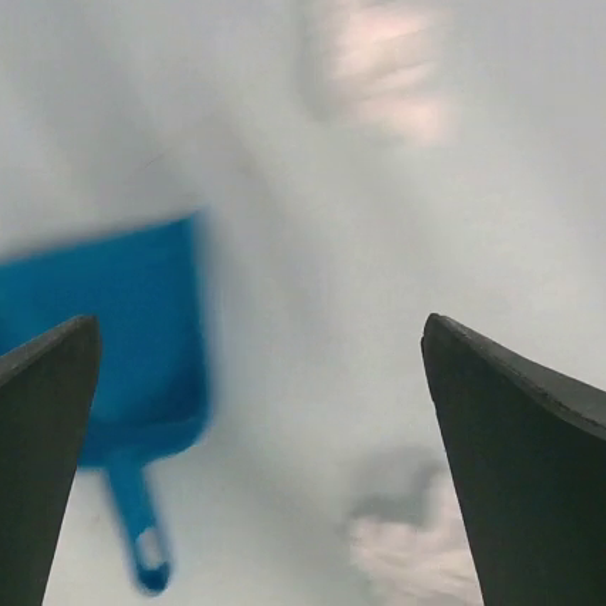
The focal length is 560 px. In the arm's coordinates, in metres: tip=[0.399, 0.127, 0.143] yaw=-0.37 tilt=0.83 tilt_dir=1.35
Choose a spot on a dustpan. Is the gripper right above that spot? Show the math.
Dustpan: at (134, 279)
Going straight down, the gripper lands at: (307, 284)
Offset right in the picture ~ -0.087 m
Offset up in the picture ~ 0.002 m
Picture right, in the arm's axes = (cos(yaw), sin(yaw)) = (cos(-0.37), sin(-0.37)) = (0.932, -0.362)
Picture up, in the arm's axes = (-sin(yaw), cos(yaw)) = (0.362, 0.932)
Move = offset right * picture right + offset up * picture up = -0.087 * (0.932, -0.362) + 0.002 * (0.362, 0.932) = (-0.080, 0.033) m
New position = tip + move = (0.399, 0.127) + (-0.080, 0.033) = (0.319, 0.160) m
Distance to move = sqrt((-0.080)**2 + 0.033**2) = 0.087 m
Lined up (within 0.02 m)? 0.087 >= 0.02, so no
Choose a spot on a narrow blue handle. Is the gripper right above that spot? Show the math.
Narrow blue handle: at (147, 545)
Going straight down, the gripper lands at: (307, 284)
Offset right in the picture ~ -0.086 m
Offset up in the picture ~ -0.142 m
Picture right, in the arm's axes = (cos(yaw), sin(yaw)) = (cos(-0.37), sin(-0.37)) = (0.932, -0.362)
Picture up, in the arm's axes = (-sin(yaw), cos(yaw)) = (0.362, 0.932)
Move = offset right * picture right + offset up * picture up = -0.086 * (0.932, -0.362) + (-0.142) * (0.362, 0.932) = (-0.132, -0.101) m
New position = tip + move = (0.399, 0.127) + (-0.132, -0.101) = (0.267, 0.026) m
Distance to move = sqrt((-0.132)**2 + (-0.101)**2) = 0.166 m
Lined up (within 0.02 m)? 0.166 >= 0.02, so no
